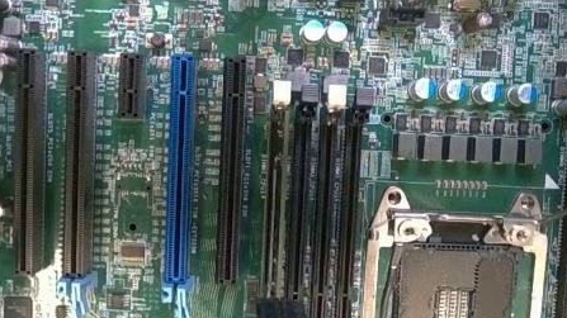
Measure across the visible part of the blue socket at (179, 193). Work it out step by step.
Real span ≈ 9.0 cm
Endpoints: (176, 285), (184, 55)
Span in pixels = √((184 − 176)² + (285 − 55)²) = 230 px
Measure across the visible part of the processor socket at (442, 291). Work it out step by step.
Real span ≈ 7.6 cm
Endpoints: (363, 288), (542, 295)
Span in pixels = √((542 − 363)² + (295 − 288)²) = 179 px
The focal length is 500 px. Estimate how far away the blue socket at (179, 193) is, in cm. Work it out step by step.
Distance from the camera = focal length × real span / span in pixels = 500 × 9.0 / 230 = 19.6 cm
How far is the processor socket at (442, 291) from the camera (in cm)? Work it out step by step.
Distance from the camera = focal length × real span / span in pixels = 500 × 7.6 / 179 = 21.2 cm
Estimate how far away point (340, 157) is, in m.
0.20
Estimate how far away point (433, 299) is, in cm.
20.7
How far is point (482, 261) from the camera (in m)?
0.21
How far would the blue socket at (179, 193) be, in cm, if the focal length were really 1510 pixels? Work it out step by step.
Distance from the camera = focal length × real span / span in pixels = 1510 × 9.0 / 230 = 59.1 cm
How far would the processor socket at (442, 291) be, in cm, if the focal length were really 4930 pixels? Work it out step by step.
Distance from the camera = focal length × real span / span in pixels = 4930 × 7.6 / 179 = 209.3 cm
